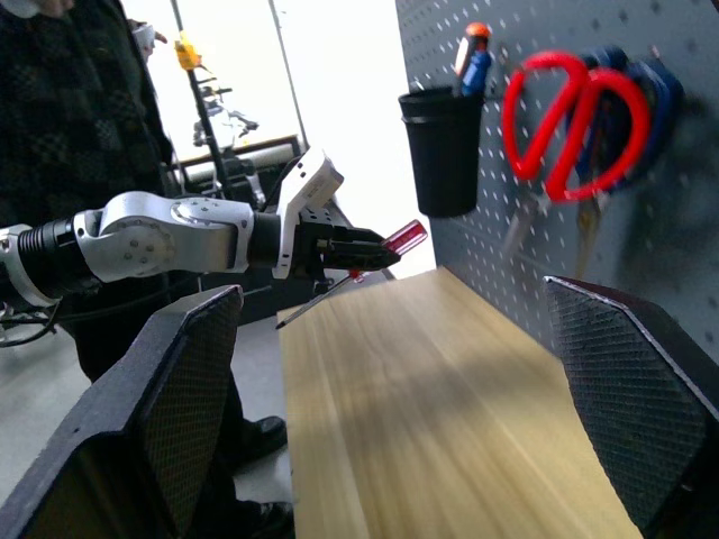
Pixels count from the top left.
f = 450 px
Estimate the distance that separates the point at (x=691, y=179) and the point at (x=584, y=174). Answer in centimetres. 6.0
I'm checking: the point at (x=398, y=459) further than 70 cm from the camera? no
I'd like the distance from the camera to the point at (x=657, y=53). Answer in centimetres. 24.8
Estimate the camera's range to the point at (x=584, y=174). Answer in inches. 11.5
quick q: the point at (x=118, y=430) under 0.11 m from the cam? yes
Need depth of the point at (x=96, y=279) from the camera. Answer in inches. 13.7
